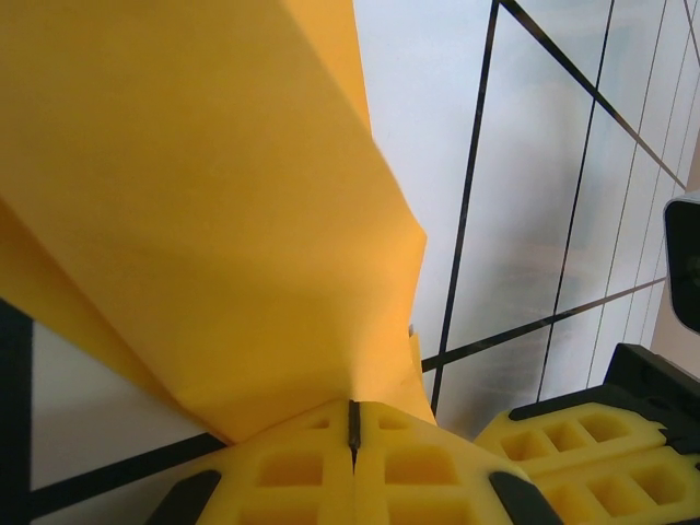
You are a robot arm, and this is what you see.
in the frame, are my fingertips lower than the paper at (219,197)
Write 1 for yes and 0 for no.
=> 1
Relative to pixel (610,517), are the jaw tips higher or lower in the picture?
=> higher
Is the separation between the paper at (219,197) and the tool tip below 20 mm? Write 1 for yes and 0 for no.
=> 0
